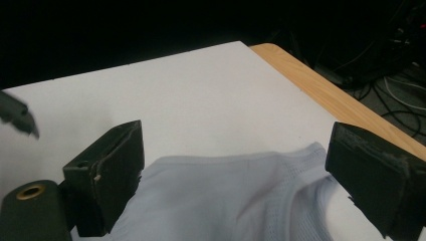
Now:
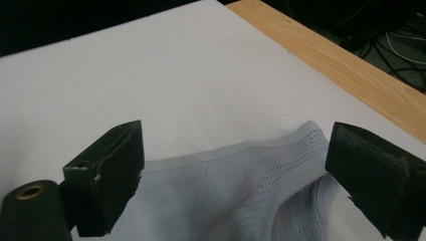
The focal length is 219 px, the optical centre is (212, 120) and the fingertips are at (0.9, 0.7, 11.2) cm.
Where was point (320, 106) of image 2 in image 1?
[323, 133]
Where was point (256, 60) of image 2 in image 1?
[275, 94]
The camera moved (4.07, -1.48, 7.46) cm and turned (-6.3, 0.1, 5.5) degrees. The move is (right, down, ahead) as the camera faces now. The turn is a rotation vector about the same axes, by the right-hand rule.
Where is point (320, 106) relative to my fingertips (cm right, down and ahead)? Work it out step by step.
Match in image 1: (323, 133)
Lens distortion: small
With the camera's turn undone = (323, 133) rotated by (6.3, -0.1, -5.5) degrees = (322, 98)
Shift in y = 98 − 106 = -8 px, too small to triangulate
Depth ≈ 23.1 cm
Right of the camera = (x − centre x) × depth ÷ focal length = (320 − 212) × 23.1 ÷ 219 = 11.4 cm
Down from the camera = (y − centre y) × depth ÷ focal length = (106 − 120) × 23.1 ÷ 219 = -1.5 cm
From the fingertips = (right, down, depth) − fingertips = (11.4, -1.5, 23.1) − (0.9, 0.7, 11.2) = (10.5, -2.2, 11.9) cm
Between the fingers? no
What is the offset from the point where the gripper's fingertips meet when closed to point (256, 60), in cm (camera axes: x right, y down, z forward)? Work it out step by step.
Match in image 1: (275, 94)
Lens distortion: small
With the camera's turn undone = (275, 94) rotated by (6.3, -0.1, -5.5) degrees = (272, 63)
Shift in x = 272 − 256 = 16 px
Pixels from centre = 272 − 212 = 60 px
Depth = (focal length × move right − pixels from centre × move ahead) ÷ shift = (219 × 4.07 − 60 × 7.46) ÷ 16 = (891.33 − 447.6) ÷ 16 = 443.73 ÷ 16 = 27.7 cm
Right of the camera = (x − centre x) × depth ÷ focal length = (256 − 212) × 27.7 ÷ 219 = 5.6 cm
Down from the camera = (y − centre y) × depth ÷ focal length = (60 − 120) × 27.7 ÷ 219 = -7.6 cm
From the fingertips = (right, down, depth) − fingertips = (5.6, -7.6, 27.7) − (0.9, 0.7, 11.2) = (4.7, -8.3, 16.5) cm
Between the fingers? no
